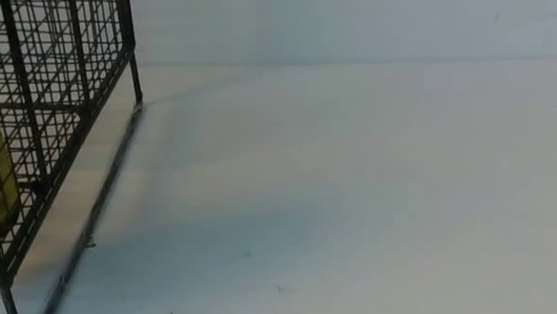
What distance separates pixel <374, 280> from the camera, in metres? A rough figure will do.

Approx. 0.39 m.

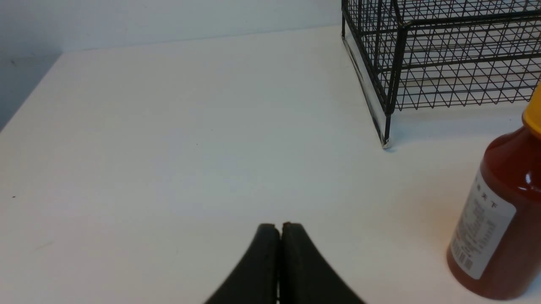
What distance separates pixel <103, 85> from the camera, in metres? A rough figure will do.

Approx. 0.51 m.

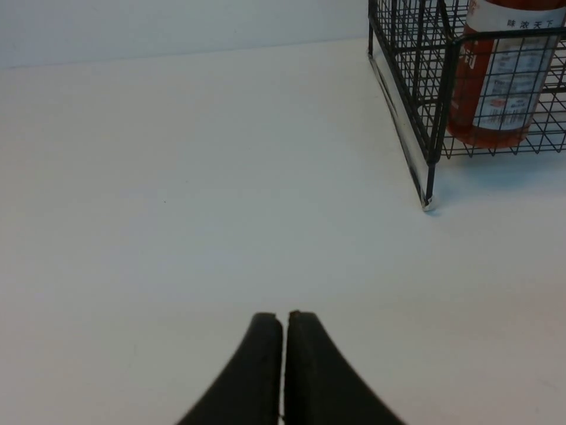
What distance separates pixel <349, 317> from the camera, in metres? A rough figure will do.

Approx. 0.31 m.

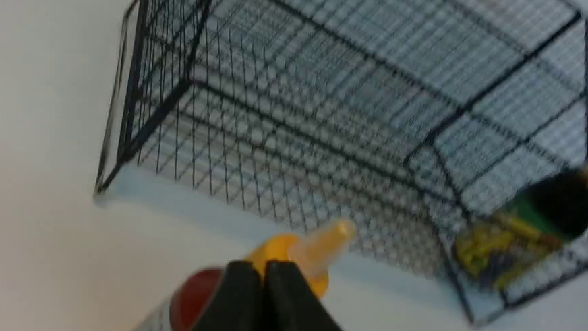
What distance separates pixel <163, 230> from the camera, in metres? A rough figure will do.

Approx. 0.40 m.

